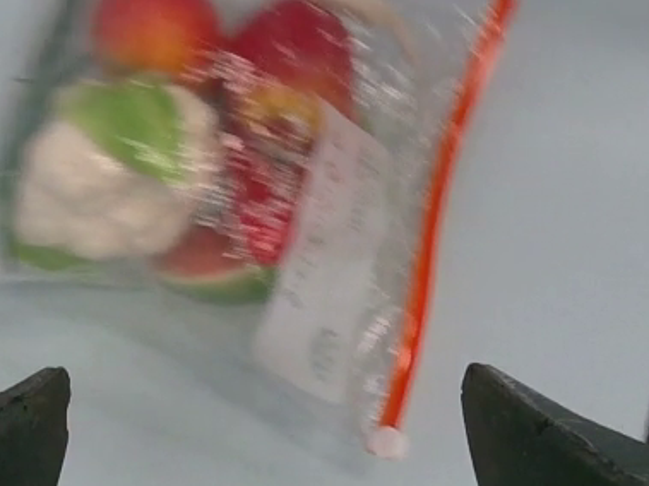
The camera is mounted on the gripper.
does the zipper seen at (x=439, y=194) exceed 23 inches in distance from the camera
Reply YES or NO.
NO.

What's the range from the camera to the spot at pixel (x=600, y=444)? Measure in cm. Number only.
9.8

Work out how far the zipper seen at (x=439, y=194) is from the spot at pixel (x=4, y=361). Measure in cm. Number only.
27.3

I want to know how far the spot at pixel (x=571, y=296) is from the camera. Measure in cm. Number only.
38.6

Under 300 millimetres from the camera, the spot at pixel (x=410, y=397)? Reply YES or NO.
NO.

